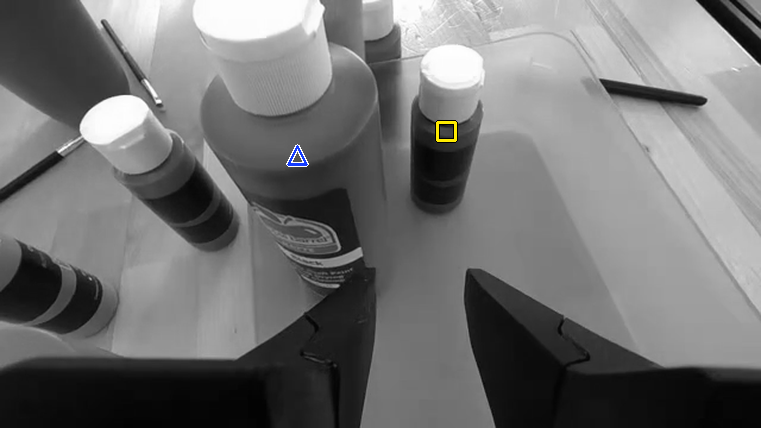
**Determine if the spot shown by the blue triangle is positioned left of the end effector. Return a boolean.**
true

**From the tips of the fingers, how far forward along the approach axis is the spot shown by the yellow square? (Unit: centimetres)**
approximately 8.3 cm

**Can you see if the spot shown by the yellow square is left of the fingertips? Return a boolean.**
false

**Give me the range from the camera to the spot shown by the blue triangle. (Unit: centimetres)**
approximately 9.8 cm

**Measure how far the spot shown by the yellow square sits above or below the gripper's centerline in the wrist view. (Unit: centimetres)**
3.2 cm up

